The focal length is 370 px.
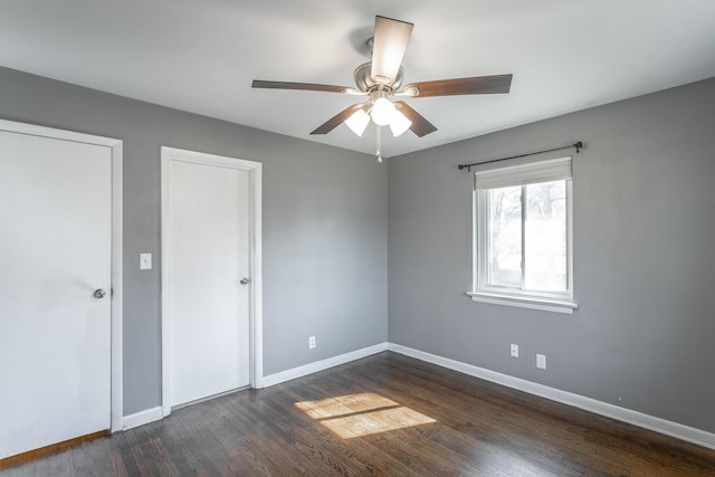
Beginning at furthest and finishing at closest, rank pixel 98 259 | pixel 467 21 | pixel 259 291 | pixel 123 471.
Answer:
pixel 259 291 → pixel 98 259 → pixel 123 471 → pixel 467 21

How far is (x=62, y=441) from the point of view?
2357mm

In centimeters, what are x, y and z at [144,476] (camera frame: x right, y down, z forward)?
(-121, 135, 208)

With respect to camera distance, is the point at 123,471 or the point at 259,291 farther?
the point at 259,291

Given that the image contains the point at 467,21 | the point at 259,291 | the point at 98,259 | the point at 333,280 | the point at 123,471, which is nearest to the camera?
the point at 467,21

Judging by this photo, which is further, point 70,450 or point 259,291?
point 259,291

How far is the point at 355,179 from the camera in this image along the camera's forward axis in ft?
13.7

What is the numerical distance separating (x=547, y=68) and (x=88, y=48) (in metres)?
2.62

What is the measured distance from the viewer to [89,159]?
2480mm

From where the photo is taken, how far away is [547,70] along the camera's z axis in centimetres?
226

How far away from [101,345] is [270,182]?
5.98 ft

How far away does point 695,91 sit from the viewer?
2424mm

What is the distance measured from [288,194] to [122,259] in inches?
59.4

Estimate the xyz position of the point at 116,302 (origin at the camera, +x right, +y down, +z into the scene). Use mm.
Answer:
(-1679, 444, 2557)

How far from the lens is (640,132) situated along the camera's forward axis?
2639 mm

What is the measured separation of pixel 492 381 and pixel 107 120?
12.5 ft

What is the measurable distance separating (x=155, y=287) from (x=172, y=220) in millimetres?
529

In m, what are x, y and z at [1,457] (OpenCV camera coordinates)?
(-2.10, 1.29, 2.17)

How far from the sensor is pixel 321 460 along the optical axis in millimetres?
2236

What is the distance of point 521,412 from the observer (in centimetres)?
283

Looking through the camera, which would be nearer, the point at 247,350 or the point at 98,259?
the point at 98,259

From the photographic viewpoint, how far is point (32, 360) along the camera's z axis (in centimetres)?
227

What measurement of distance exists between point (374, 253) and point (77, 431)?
3.04m
